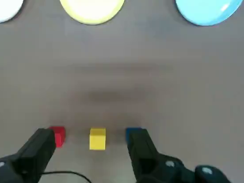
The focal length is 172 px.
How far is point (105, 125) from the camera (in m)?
0.565
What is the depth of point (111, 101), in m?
0.546
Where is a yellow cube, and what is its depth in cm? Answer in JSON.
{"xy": [97, 139], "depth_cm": 52.4}
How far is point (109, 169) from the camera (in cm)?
60.7
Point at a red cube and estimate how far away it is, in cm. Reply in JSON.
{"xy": [58, 135], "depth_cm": 52.0}
